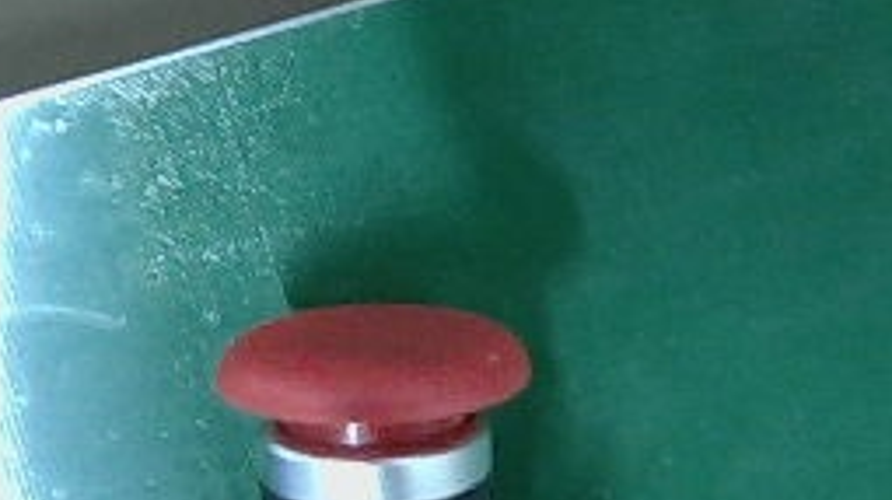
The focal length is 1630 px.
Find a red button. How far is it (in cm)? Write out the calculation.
Pixel: (358, 375)
Endpoints: (218, 377), (529, 377)
Size in pixels = 529 - 218 = 311 px
Physical size: about 3.9 cm
Depth = focal length * physical size / size in pixels = 1630 * 3.9 / 311 = 20.4 cm
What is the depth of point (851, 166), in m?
0.217
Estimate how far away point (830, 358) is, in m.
0.220
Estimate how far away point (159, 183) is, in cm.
22.1
